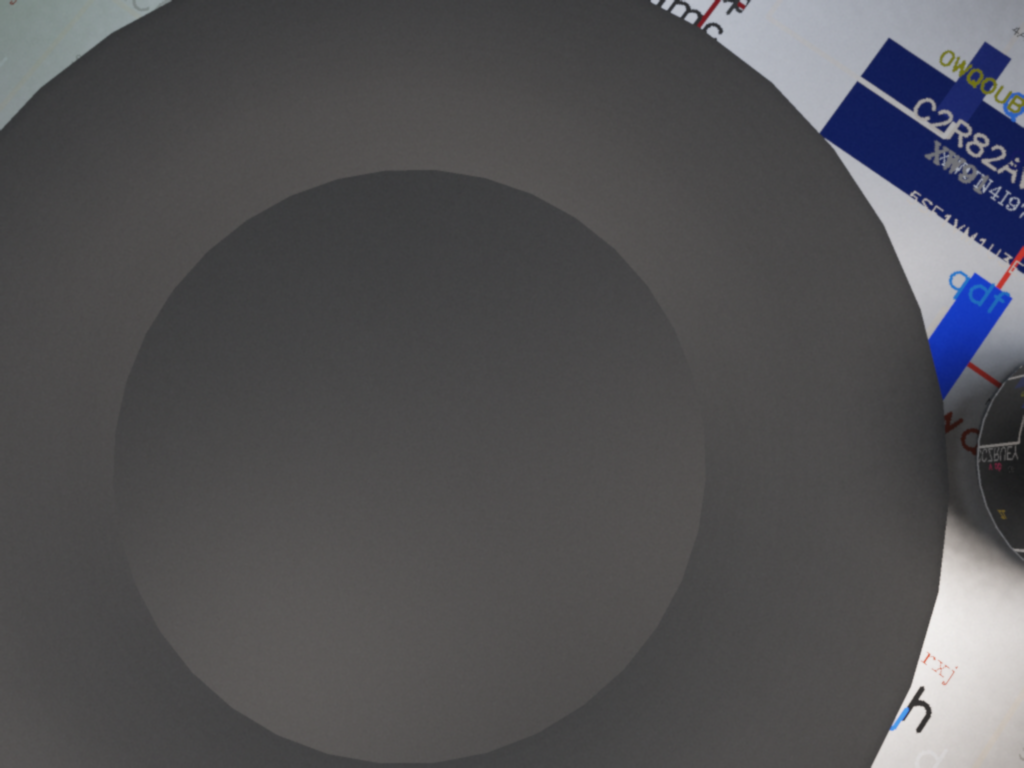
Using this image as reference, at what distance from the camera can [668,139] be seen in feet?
0.79

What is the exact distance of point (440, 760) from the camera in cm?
22.9

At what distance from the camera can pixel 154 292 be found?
243 millimetres

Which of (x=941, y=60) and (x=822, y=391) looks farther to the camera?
(x=941, y=60)

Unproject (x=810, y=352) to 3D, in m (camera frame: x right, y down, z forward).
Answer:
(0.076, -0.008, 0.233)

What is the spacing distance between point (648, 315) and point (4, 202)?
0.17 metres

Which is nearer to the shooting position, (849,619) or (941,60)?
(849,619)

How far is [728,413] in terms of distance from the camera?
0.779 feet

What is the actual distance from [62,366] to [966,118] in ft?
0.83

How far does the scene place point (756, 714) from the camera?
0.22 meters

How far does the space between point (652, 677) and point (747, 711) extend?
24mm

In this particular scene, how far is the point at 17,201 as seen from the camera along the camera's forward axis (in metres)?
0.23

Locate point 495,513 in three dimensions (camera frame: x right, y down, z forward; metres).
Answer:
(-0.004, 0.033, 0.236)

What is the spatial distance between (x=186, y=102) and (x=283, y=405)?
8.4 centimetres

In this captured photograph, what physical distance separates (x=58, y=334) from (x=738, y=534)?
0.598 feet

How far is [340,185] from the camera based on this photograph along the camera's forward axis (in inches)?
9.74

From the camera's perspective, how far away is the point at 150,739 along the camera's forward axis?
225 millimetres

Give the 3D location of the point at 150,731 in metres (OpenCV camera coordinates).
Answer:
(-0.089, 0.086, 0.225)

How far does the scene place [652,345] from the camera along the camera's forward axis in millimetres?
242

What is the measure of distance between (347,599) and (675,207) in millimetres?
133
